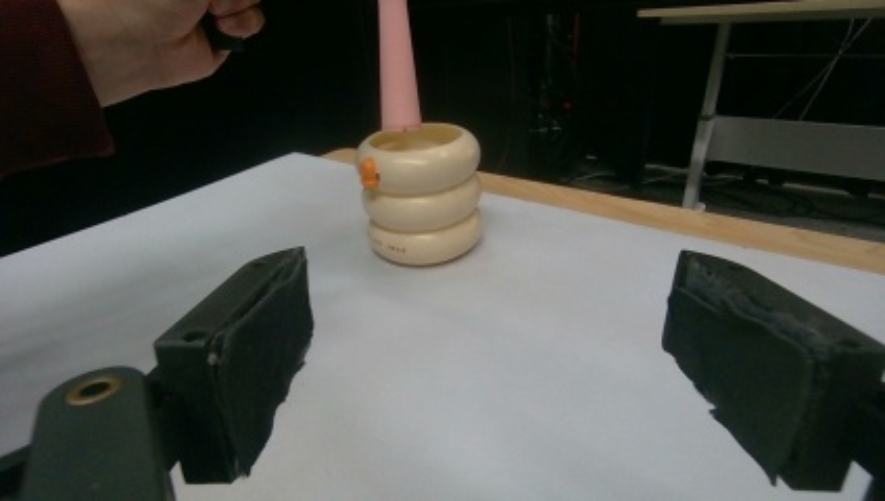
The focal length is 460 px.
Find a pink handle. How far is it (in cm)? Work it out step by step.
Pixel: (399, 63)
Edges: (381, 65), (415, 65)
Span in the image = 415 - 381 = 34 px
Physical span ≈ 2.5 cm
Distance = focal length · physical span / span in the image = 460 · 2.5 / 34 = 33.8 cm
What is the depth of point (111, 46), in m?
0.24
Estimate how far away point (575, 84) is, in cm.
204.1
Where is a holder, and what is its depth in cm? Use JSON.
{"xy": [420, 197], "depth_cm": 35.2}
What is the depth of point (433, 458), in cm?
22.8
